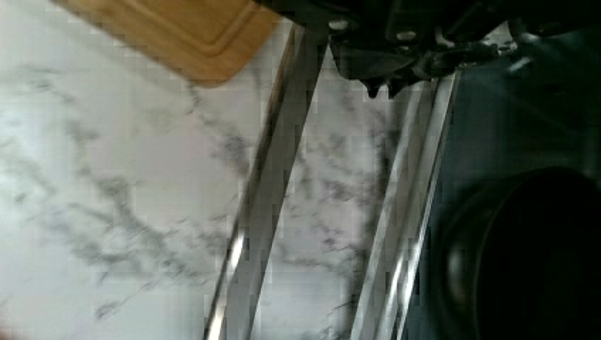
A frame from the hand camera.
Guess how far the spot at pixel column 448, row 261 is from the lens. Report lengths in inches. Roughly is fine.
12
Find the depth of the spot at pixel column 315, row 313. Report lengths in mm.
331
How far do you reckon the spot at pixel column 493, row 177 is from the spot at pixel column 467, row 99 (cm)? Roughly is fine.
7
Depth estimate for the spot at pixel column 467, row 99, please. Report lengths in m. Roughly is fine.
0.35
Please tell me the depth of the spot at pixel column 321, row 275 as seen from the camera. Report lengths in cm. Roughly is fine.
33
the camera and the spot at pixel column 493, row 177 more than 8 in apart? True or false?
True
